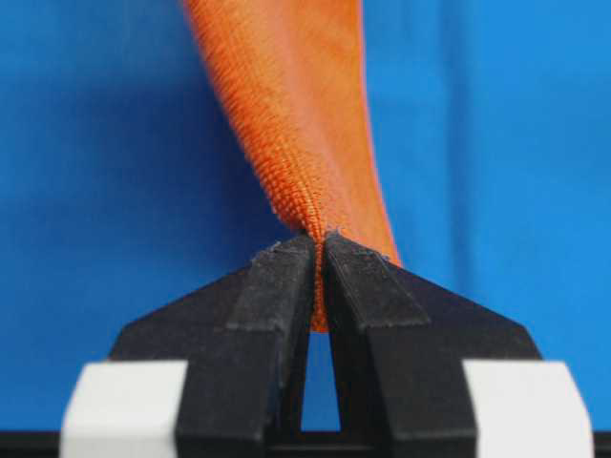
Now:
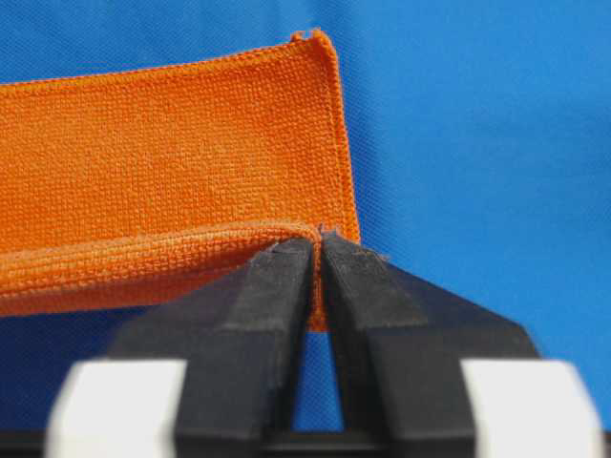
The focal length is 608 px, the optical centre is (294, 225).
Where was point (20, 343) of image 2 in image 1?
[225, 201]
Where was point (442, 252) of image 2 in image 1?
[513, 183]
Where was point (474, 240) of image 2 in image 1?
[537, 178]
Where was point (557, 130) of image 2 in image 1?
[608, 109]
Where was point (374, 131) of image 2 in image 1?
[479, 90]
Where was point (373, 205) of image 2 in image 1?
[471, 143]
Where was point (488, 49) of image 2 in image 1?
[569, 41]
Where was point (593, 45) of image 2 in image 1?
out of view
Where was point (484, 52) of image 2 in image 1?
[566, 43]
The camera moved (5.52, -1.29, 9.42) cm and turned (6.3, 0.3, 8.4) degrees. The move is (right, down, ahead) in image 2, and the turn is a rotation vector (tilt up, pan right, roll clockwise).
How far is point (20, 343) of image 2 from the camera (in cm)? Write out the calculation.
In image 1: (225, 201)
Lens distortion: small
Corrected for the turn = (225, 201) rotated by (-6.3, -0.3, -8.4) degrees = (224, 278)
Parallax in x = 224 - 20 = 204 px
Pixels from centre = 224 - 294 = -70 px
Depth = (focal length * move right - pixels from centre * move ahead) / parallax = (608 * 5.52 - (-70) * 9.42) / 204 = (3356.16 - (-659.4)) / 204 = 4015.56 / 204 = 19.7 cm
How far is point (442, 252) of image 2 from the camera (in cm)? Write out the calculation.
In image 1: (513, 183)
Lens distortion: small
Corrected for the turn = (513, 183) rotated by (-6.3, -0.3, -8.4) degrees = (505, 219)
Parallax in x = 505 - 442 = 63 px
Pixels from centre = 505 - 294 = 211 px
Depth = (focal length * move right - pixels from centre * move ahead) / parallax = (608 * 5.52 - 211 * 9.42) / 63 = (3356.16 - 1987.62) / 63 = 1368.54 / 63 = 21.7 cm
